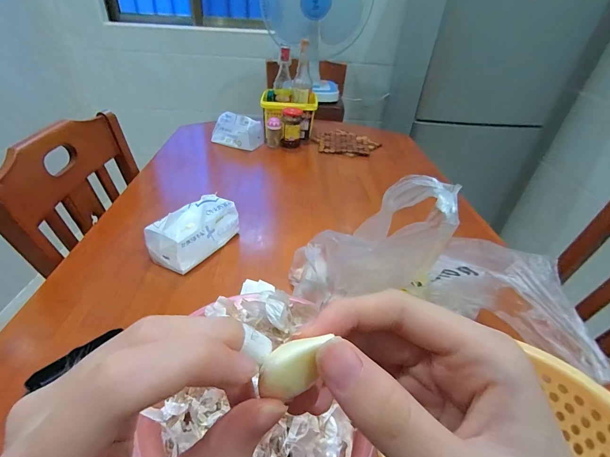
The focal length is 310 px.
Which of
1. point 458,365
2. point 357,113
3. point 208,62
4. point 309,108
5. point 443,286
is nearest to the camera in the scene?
point 458,365

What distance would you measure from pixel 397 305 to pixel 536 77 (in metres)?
1.865

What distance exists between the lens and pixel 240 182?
2.644 feet

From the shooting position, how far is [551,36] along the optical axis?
1.425 meters

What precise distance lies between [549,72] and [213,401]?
1857 mm

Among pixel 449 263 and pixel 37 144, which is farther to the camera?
pixel 37 144

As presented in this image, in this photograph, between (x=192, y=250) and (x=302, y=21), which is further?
(x=302, y=21)

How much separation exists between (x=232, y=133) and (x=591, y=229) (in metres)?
0.954

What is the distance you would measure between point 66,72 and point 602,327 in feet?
7.714

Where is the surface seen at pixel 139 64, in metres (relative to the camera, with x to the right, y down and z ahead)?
(-0.959, -0.941, 1.739)

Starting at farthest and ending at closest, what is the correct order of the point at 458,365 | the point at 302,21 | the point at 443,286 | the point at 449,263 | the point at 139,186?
1. the point at 302,21
2. the point at 139,186
3. the point at 449,263
4. the point at 443,286
5. the point at 458,365

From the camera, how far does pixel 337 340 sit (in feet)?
0.316

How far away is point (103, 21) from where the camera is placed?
65.63 inches

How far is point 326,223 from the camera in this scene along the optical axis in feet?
2.294

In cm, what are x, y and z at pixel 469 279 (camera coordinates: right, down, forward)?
(20.1, 6.5, 39.8)

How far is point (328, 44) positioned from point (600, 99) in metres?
1.116

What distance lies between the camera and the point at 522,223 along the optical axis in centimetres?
167.9

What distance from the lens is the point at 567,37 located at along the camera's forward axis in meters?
1.393

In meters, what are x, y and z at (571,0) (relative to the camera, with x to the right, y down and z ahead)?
(1.044, -0.899, 1.341)

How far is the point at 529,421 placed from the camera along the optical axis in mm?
96

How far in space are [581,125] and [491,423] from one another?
1792 millimetres

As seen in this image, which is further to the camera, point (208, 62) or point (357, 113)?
point (357, 113)

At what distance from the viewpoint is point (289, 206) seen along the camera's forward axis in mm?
750
